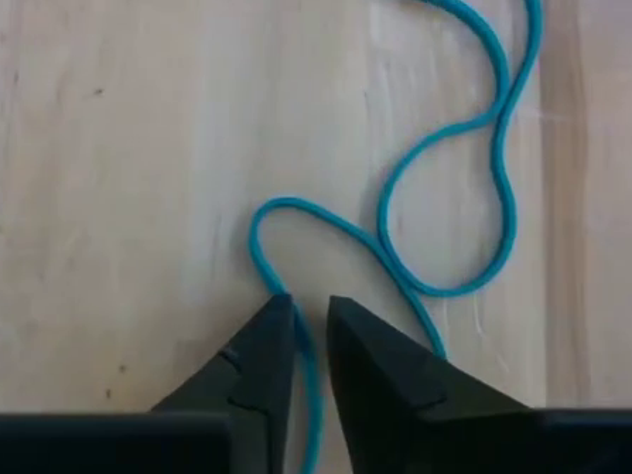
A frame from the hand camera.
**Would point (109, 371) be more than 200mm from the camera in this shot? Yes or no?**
no

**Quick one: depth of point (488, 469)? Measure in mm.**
47

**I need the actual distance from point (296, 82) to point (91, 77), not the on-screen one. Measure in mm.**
48

